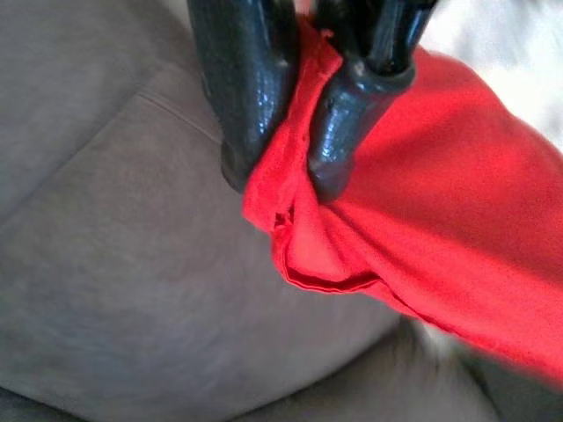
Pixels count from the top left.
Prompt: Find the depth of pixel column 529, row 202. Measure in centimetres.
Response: Relative to the camera, pixel column 529, row 202 sits at a depth of 13 cm.

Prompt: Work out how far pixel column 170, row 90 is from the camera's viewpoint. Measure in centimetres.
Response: The distance from the camera to pixel column 170, row 90 is 36 cm.

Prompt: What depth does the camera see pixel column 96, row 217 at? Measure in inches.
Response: Pixel column 96, row 217 appears at a camera distance of 15 in.

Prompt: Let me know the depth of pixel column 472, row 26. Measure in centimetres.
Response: Measured from the camera, pixel column 472, row 26 is 72 cm away.

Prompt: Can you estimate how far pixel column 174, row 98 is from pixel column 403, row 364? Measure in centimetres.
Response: Taking depth into account, pixel column 403, row 364 and pixel column 174, row 98 are 48 cm apart.

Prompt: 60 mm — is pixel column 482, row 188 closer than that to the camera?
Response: No.

